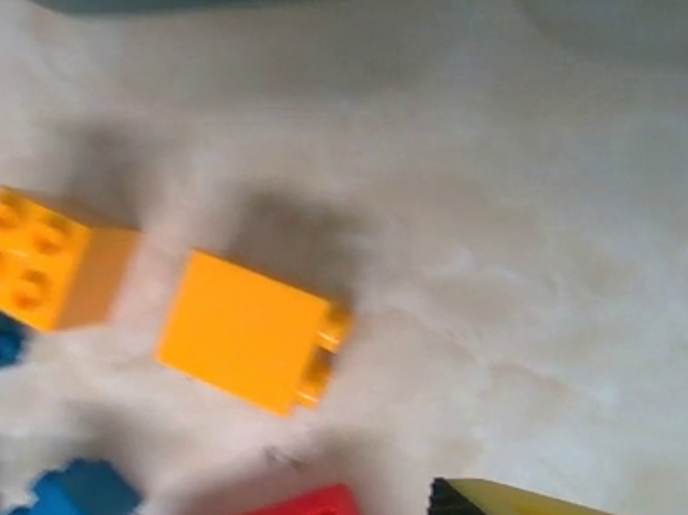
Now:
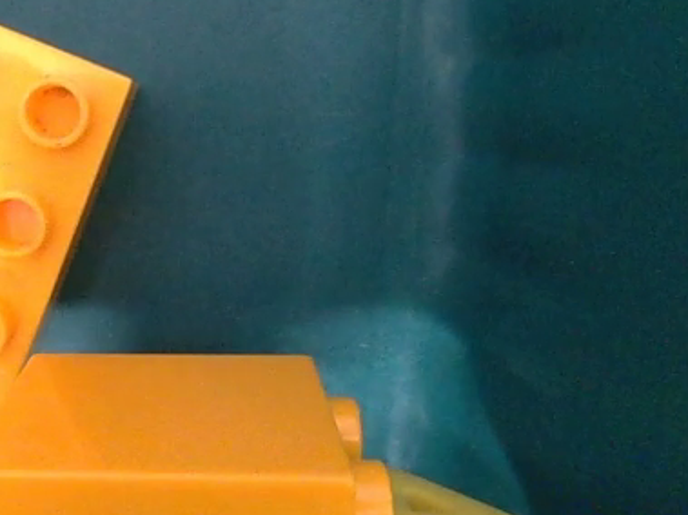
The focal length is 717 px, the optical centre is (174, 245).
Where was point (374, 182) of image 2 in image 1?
out of view
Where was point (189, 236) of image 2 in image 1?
out of view
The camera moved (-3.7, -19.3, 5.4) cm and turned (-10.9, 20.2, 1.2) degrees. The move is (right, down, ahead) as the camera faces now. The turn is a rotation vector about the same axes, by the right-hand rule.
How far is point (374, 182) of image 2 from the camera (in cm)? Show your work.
Match in image 1: out of view, so can't triangulate
Depth by eye ≈ 11.7 cm
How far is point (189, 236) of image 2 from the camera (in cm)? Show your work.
Match in image 1: out of view, so can't triangulate
Depth by eye ≈ 11.9 cm
